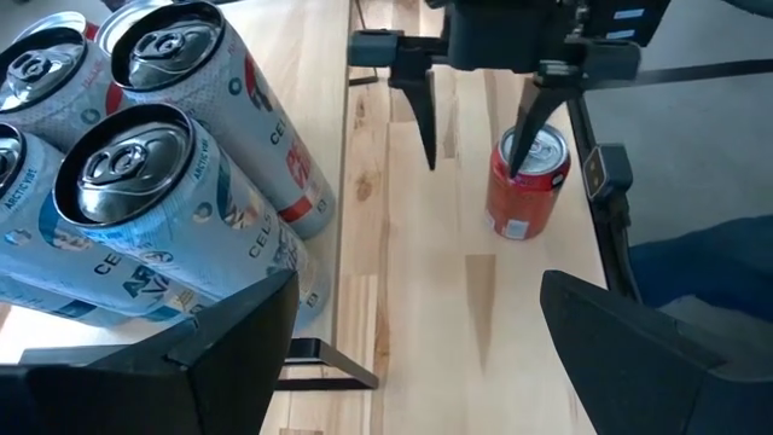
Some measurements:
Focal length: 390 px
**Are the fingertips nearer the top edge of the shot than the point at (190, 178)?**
No.

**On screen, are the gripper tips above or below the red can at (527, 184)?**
Below.

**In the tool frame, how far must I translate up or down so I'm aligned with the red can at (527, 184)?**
Down by 2.7 cm.

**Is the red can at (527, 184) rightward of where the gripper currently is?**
Yes.

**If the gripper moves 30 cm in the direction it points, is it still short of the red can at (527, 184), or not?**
No.

